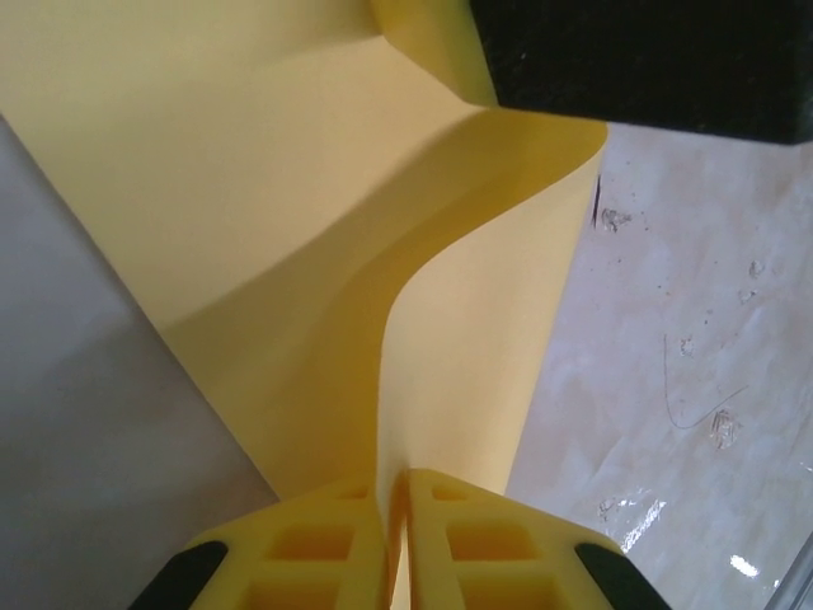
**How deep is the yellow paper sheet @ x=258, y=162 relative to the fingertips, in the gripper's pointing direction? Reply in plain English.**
In the pointing direction, the distance still to close between the jaws and the yellow paper sheet @ x=258, y=162 is 0.014 meters.

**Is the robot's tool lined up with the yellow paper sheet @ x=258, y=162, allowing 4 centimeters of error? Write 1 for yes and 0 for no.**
0

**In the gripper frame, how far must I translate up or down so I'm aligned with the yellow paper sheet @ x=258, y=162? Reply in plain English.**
The up/down offset of the yellow paper sheet @ x=258, y=162 from the tool axis, in the end effector's frame, is 0.058 meters up.

